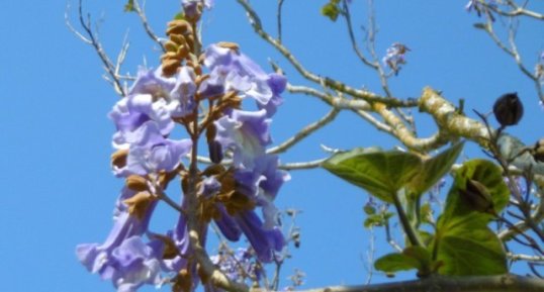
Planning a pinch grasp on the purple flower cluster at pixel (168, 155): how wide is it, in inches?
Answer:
The estimated width of the purple flower cluster at pixel (168, 155) is 6.5 inches.
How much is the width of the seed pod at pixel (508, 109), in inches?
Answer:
The seed pod at pixel (508, 109) measures 1.1 inches across.
